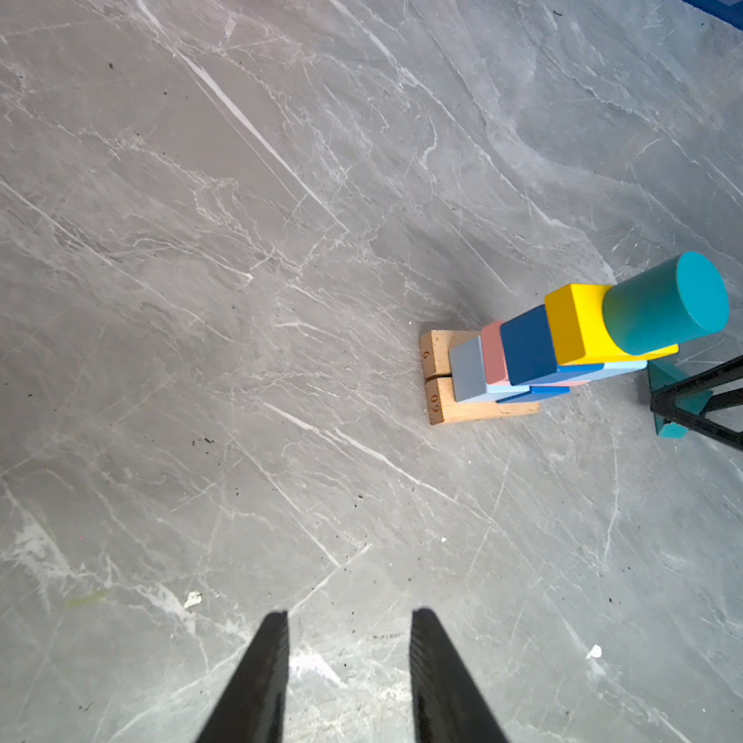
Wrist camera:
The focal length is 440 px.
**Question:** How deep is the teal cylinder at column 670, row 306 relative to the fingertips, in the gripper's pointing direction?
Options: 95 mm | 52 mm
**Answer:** 95 mm

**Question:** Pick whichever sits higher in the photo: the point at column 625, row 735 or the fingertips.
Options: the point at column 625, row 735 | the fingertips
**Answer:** the fingertips

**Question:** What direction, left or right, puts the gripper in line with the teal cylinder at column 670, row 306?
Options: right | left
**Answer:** right

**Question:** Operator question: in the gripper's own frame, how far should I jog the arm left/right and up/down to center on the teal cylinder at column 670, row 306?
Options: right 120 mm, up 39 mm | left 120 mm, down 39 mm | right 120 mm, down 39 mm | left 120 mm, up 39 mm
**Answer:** right 120 mm, up 39 mm

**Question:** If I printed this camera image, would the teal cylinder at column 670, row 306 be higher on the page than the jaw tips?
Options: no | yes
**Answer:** yes

